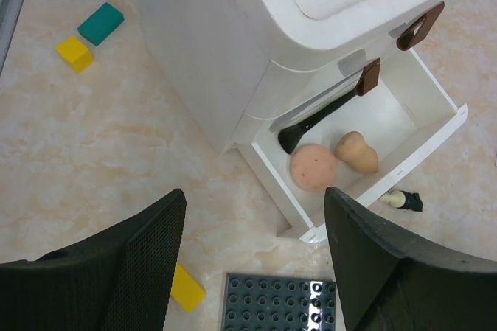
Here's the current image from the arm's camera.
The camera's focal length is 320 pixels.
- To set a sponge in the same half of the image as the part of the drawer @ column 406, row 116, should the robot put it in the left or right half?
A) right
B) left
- A
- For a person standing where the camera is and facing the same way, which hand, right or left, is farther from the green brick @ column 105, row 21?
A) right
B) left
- A
